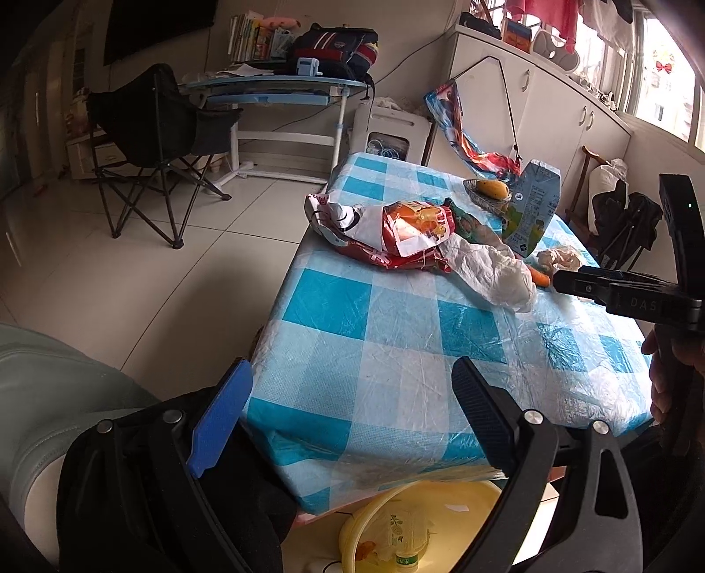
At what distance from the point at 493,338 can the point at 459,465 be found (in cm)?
10.2

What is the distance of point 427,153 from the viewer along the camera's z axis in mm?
1167

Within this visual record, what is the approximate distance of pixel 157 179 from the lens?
1211mm

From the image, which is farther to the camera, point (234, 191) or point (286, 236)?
point (234, 191)

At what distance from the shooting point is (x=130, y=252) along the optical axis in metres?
0.795

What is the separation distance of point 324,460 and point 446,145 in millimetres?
1322

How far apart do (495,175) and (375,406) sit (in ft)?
4.328

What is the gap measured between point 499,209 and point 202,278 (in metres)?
0.817

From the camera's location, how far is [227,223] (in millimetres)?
1014

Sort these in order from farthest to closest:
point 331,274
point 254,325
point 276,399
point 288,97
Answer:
1. point 288,97
2. point 254,325
3. point 331,274
4. point 276,399

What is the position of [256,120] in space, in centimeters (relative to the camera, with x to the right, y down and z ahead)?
(-53.7, -95.0, 127.9)

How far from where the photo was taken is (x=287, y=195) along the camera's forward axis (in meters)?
1.245

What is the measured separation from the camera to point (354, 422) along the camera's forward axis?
129mm

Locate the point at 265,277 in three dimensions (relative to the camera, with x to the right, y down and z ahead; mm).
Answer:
(-265, -27, 821)

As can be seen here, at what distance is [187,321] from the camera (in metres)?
0.646

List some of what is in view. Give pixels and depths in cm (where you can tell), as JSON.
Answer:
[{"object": "black folding chair", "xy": [150, 146], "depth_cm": 60.6}, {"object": "yellow bin", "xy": [445, 511]}, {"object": "snack bag", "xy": [397, 234], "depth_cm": 22.3}]

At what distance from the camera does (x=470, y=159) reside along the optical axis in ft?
3.494

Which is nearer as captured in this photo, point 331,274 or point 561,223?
point 331,274
